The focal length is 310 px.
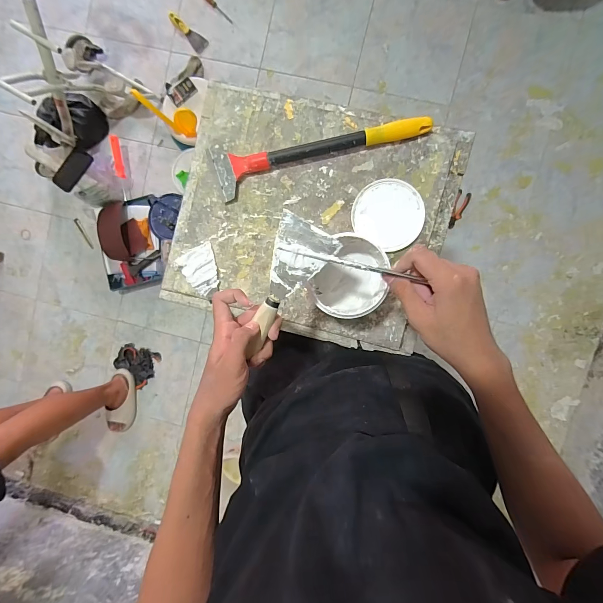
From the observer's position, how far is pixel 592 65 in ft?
4.000

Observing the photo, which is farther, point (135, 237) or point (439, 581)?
point (135, 237)

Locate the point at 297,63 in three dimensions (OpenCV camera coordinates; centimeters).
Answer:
(-1.7, -104.9, 138.1)

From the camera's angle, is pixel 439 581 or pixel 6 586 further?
pixel 6 586

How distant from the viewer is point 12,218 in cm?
158.1

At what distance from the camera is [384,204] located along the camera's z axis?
50.6 cm

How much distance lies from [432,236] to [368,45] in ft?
4.254

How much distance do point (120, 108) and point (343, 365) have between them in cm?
170.7

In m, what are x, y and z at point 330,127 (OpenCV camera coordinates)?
(0.048, -0.285, 0.515)

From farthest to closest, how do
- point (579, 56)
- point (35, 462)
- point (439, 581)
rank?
point (35, 462), point (579, 56), point (439, 581)

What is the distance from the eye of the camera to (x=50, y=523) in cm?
136.8

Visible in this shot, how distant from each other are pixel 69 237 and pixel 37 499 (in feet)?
4.133

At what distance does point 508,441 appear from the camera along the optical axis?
1.025 ft

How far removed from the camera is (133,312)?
1496 mm

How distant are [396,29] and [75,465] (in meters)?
2.498

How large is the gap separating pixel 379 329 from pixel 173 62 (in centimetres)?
167.1

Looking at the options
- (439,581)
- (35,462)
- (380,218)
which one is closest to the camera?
(439,581)

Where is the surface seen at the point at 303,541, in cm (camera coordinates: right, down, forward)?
(0.1, 17.3, 22.6)

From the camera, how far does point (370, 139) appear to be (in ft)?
1.601

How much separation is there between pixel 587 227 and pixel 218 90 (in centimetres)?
152.1

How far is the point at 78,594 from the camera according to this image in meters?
1.121

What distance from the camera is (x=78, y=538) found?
132.1 cm

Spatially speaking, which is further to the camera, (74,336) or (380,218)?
(74,336)
